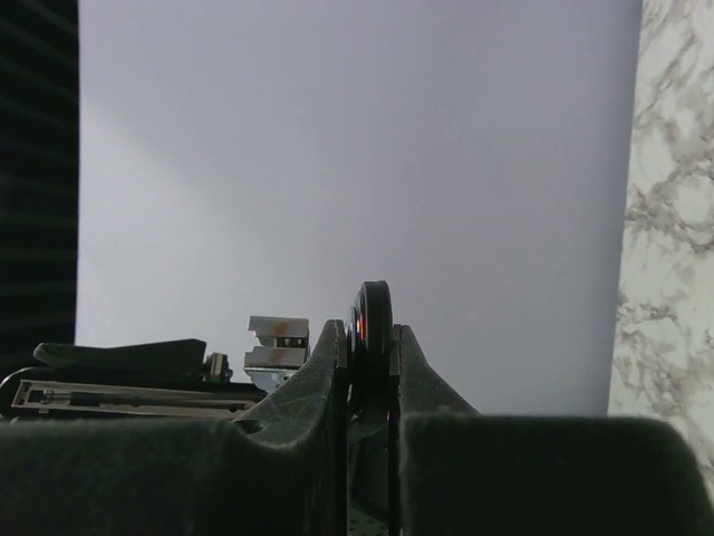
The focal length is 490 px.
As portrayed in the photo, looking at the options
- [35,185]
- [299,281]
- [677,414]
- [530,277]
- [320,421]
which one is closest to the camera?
[320,421]

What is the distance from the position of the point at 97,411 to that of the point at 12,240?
3.36m

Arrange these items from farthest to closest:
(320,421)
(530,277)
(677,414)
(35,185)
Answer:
1. (35,185)
2. (530,277)
3. (677,414)
4. (320,421)

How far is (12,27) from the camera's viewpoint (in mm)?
2878

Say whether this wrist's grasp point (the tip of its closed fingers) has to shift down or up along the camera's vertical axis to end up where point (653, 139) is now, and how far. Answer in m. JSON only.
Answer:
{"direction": "up", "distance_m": 0.187}

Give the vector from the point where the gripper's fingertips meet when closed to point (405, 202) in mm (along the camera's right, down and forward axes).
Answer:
(72, -125, 628)

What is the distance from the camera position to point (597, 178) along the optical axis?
0.72 m

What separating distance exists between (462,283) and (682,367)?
34.1 centimetres

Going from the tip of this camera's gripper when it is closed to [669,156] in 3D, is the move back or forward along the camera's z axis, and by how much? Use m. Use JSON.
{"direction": "forward", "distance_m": 0.395}

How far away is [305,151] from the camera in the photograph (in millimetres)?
803

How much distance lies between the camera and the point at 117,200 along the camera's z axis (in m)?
0.86

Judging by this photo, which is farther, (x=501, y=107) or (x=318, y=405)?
(x=501, y=107)

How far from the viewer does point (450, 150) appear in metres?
0.76

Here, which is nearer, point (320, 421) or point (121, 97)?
point (320, 421)

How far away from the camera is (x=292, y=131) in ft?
2.64

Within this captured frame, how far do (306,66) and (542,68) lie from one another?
14.89 inches

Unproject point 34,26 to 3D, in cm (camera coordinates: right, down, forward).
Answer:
(-188.3, -141.4, 297.5)

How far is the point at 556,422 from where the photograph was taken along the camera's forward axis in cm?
3.2

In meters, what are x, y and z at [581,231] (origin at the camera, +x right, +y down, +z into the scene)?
(0.352, -0.057, 0.729)

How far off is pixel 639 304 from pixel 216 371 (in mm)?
549

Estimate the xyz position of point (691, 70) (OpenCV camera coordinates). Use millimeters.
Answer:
(372, -220, 506)

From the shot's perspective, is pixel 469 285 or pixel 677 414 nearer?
pixel 677 414

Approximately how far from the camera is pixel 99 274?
87.5cm

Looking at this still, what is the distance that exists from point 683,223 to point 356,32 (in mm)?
564

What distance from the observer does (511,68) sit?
0.74 meters

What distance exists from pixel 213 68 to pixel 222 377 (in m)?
0.69

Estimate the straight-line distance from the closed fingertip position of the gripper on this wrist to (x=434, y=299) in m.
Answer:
0.64
